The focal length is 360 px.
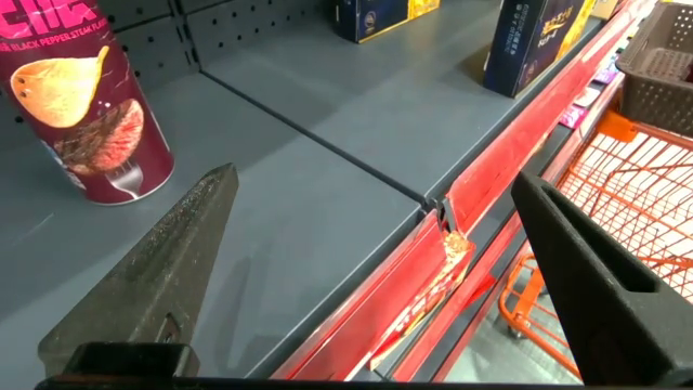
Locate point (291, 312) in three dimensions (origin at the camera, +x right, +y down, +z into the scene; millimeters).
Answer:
(-29, 61, 193)

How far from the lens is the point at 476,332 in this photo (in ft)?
3.44

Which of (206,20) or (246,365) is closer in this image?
(246,365)

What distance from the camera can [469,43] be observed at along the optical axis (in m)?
0.40

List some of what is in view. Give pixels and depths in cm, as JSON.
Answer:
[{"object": "shelved can", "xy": [93, 108], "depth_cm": 20.2}]

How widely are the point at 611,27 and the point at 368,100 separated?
1.087 ft

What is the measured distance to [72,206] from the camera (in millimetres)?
246

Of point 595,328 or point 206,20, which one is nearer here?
point 595,328

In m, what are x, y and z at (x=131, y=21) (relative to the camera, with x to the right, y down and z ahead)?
(-0.193, -0.161, 0.316)

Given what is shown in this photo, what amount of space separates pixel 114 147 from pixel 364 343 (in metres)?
0.20

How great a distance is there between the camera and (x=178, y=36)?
350 mm

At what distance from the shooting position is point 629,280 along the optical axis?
8.2 centimetres

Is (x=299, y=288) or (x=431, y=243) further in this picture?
(x=431, y=243)

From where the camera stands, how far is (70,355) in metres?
0.06

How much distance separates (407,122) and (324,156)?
81 mm

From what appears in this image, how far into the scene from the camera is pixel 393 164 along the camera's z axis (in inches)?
10.63

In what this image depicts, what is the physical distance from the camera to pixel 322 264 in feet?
0.70
